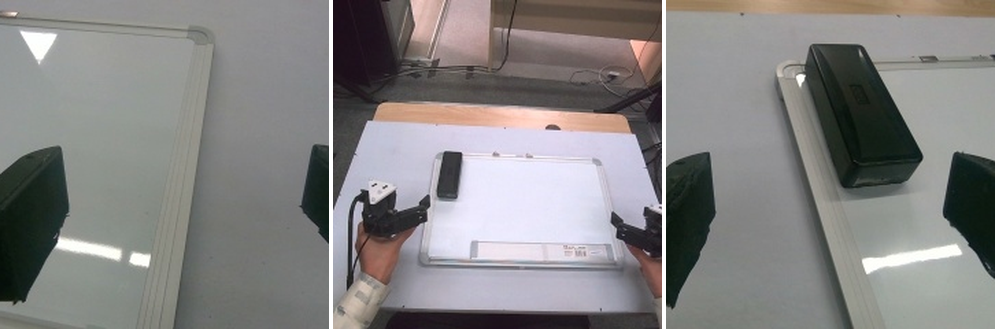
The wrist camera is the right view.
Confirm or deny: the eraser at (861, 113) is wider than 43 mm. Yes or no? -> yes
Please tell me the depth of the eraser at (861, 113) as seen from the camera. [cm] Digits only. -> 20.2
